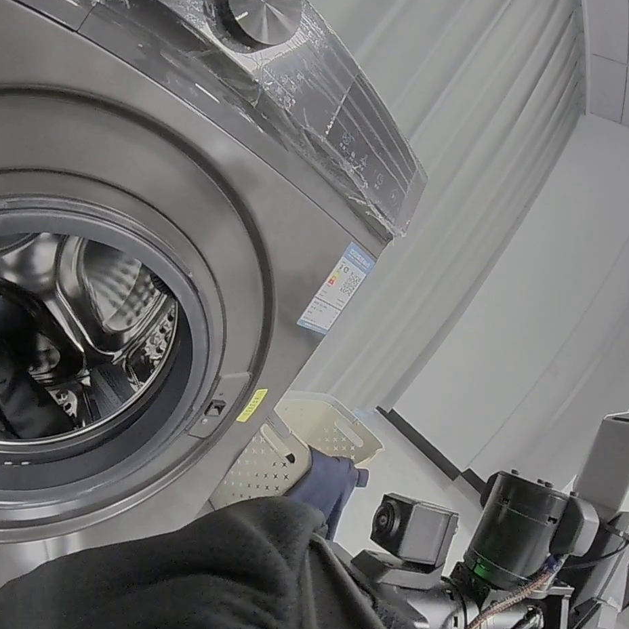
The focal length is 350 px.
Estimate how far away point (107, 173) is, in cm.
20.4
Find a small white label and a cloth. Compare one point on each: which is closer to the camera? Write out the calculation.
Small white label: at (353, 268), depth: about 39.9 cm
Cloth: at (330, 481), depth: about 69.2 cm
Depths: 39.9 < 69.2
Closer: small white label
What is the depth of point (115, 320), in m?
0.603
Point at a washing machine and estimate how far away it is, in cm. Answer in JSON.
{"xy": [28, 102], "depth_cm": 14.8}
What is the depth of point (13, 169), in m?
0.169
